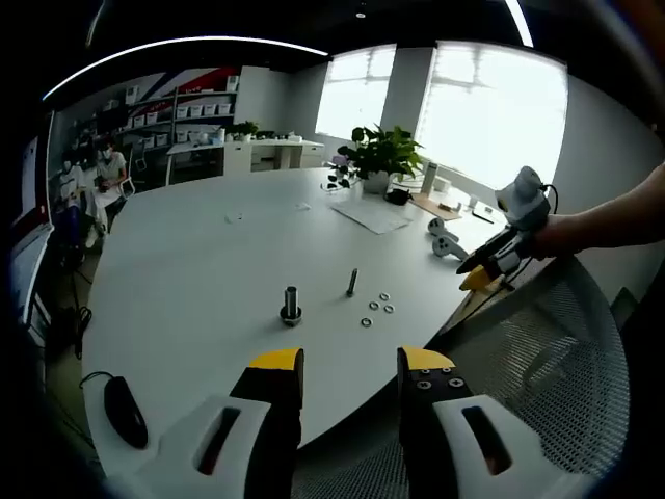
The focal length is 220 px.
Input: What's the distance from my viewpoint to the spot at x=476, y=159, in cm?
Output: 215.3 cm
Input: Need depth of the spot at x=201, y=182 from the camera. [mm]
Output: 878 mm
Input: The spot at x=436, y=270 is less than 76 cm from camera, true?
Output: yep
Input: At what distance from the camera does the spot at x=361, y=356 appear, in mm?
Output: 312 mm
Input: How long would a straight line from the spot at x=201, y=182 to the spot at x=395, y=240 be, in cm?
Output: 96.0 cm
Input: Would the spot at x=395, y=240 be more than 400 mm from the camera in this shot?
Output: yep
